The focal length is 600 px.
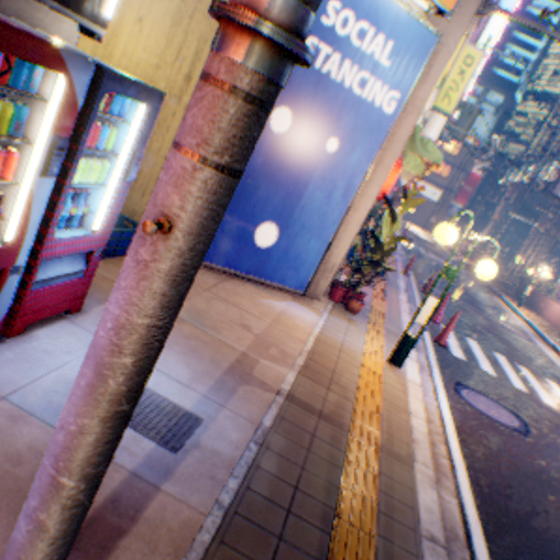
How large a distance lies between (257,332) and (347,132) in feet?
11.8

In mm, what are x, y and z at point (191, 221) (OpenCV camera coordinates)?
(-238, -147, 1605)

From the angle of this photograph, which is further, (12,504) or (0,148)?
(0,148)

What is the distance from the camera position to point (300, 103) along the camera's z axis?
8.64 m

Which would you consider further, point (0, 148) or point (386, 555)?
point (386, 555)

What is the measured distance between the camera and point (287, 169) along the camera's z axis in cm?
898

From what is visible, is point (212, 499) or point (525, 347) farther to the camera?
point (525, 347)

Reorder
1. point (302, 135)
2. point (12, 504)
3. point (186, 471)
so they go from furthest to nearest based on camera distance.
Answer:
point (302, 135), point (186, 471), point (12, 504)

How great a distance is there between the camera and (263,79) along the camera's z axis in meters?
1.54

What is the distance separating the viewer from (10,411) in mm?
3590

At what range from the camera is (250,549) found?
136 inches

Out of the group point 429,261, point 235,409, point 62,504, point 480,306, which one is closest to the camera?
point 62,504

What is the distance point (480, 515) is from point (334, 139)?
560cm

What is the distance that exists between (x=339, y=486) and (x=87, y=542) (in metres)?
2.37

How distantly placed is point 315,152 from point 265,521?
6358mm

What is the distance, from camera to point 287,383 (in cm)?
630

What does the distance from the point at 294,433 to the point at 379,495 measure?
0.88m

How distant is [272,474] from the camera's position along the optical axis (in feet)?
14.4

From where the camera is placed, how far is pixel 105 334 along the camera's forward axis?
1.69 m

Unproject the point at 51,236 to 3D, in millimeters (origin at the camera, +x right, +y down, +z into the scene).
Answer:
(-1643, -291, 4242)

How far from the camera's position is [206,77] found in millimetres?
1557

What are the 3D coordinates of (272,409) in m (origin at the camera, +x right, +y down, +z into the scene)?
(-0.08, 1.22, 5.49)

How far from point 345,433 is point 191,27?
543cm
